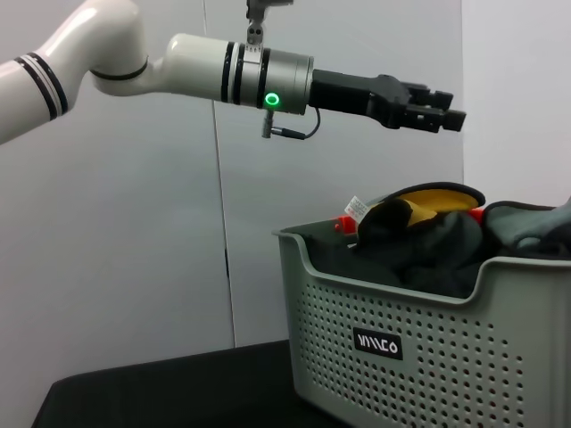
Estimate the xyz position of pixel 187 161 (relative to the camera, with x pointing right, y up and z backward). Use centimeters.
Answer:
(-14.3, 7.4, -74.5)

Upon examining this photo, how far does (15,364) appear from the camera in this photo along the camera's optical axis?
71.7 cm

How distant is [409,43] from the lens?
0.824 m

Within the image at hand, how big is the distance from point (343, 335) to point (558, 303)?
0.210 meters

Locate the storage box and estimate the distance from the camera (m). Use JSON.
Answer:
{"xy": [419, 348], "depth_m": 0.444}

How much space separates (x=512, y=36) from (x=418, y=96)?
1.105 ft

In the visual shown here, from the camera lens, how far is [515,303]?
0.374 meters

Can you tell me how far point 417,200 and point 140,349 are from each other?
43.2 cm

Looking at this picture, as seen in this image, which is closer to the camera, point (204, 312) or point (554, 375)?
point (554, 375)

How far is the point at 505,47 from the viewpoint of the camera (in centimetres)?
76.8

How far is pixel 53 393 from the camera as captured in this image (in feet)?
2.218

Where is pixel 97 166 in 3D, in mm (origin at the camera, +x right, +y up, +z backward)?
(-255, 65, -715)

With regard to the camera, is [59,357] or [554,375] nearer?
[554,375]

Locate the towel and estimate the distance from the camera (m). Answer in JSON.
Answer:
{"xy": [434, 198], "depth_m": 0.629}

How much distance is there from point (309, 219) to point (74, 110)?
352mm

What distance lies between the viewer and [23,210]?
0.699 meters

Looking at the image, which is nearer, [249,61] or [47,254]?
[249,61]

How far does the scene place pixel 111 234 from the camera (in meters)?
0.729

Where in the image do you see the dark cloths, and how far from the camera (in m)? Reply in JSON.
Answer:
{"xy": [419, 245], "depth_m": 0.564}

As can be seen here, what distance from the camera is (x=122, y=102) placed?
0.715 metres
